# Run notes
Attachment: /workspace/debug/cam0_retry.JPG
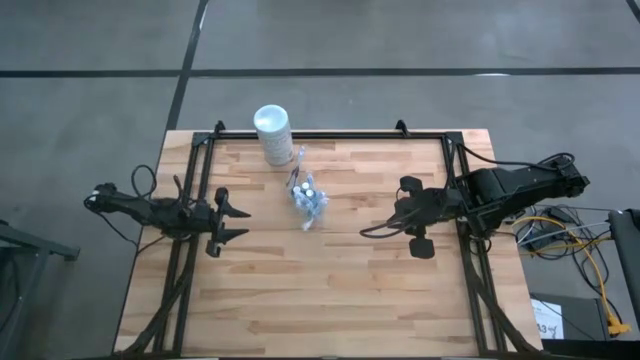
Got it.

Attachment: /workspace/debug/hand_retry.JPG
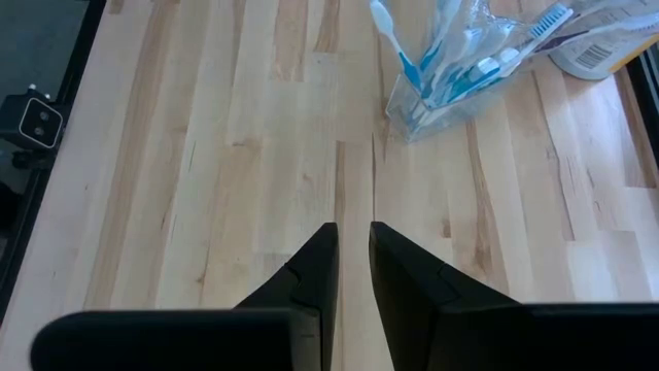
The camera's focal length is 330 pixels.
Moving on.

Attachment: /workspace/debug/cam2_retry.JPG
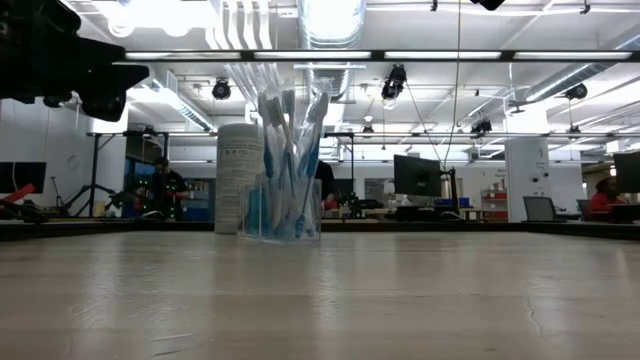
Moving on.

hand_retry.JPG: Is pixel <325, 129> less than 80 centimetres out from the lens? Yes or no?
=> yes
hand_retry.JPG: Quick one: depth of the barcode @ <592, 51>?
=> approximately 41.2 centimetres
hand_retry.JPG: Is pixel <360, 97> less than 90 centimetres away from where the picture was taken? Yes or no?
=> yes
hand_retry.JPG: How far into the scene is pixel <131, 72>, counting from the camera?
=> approximately 41.5 centimetres
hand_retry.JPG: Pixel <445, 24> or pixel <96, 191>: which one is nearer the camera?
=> pixel <445, 24>
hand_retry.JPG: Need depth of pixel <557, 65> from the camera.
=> approximately 45.7 centimetres
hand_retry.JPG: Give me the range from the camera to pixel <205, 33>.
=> approximately 44.2 centimetres
